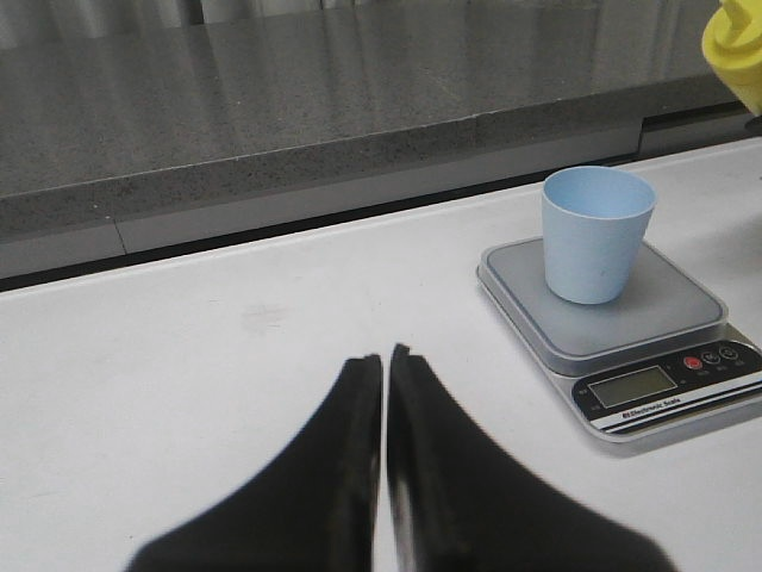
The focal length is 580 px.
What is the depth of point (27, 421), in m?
0.429
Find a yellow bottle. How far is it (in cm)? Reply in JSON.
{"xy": [735, 49], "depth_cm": 39.1}
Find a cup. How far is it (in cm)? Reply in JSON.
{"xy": [595, 231], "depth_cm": 38.7}
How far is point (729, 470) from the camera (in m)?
0.358
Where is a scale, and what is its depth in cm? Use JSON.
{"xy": [625, 319], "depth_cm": 42.2}
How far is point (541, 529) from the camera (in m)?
0.058
